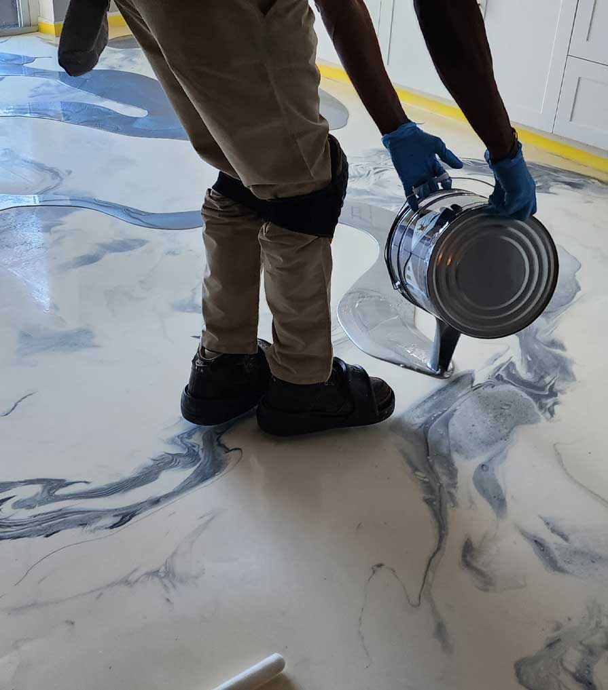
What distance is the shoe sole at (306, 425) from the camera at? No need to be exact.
98 inches.

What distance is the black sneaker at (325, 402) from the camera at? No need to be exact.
98 inches.

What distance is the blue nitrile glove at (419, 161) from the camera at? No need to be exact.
96 inches.

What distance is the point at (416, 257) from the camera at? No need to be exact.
99 inches.

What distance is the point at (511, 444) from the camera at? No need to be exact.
100 inches.

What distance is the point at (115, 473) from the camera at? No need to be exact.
96 inches.

